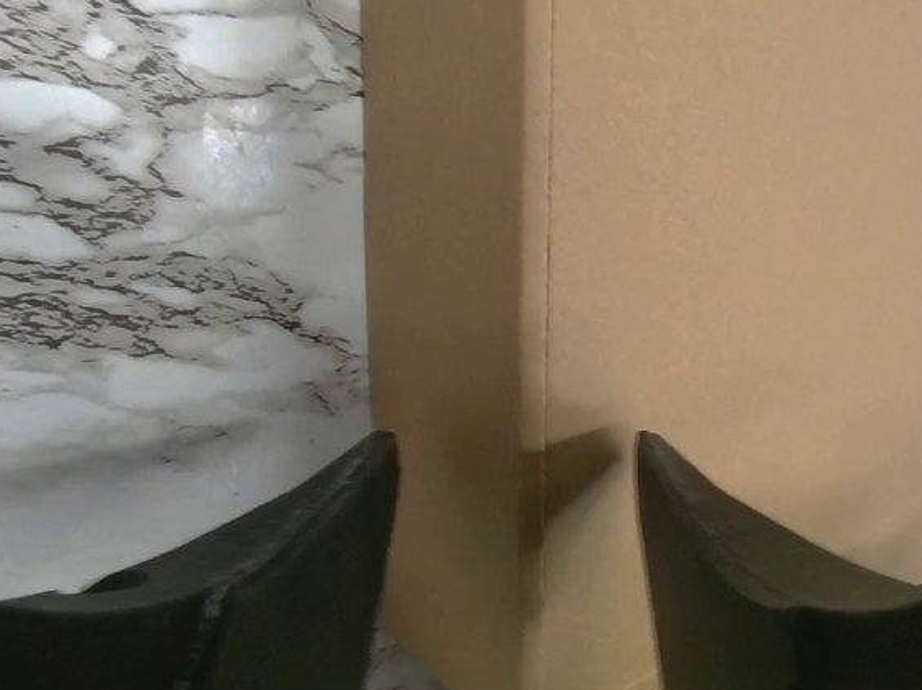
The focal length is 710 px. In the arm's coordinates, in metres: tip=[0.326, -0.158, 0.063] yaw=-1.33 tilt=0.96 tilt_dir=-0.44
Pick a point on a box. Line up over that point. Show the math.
Box: at (687, 144)
Going straight down, the gripper lands at: (513, 446)
Gap right in the image ≈ 0.035 m
Gap up in the image ≈ 0.062 m
Image right, in the arm's axes = (cos(yaw), sin(yaw)) = (cos(-1.33), sin(-1.33)) = (0.238, -0.971)
Image up, in the arm's axes = (-sin(yaw), cos(yaw)) = (0.971, 0.238)
Move = gap right · image right + gap up · image up = 0.035 · (0.238, -0.971) + 0.062 · (0.971, 0.238) = (0.069, -0.019) m
New position = tip + move = (0.326, -0.158) + (0.069, -0.019) = (0.395, -0.177) m
Length of the move = √(0.069² + (-0.019)²) = 0.072 m
Lined up already (within 0.02 m)? 0.072 ≥ 0.02, so no
